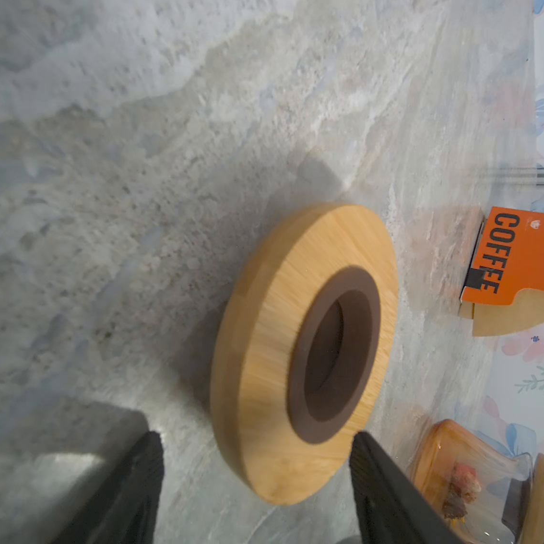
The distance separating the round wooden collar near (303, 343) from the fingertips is three centimetres.
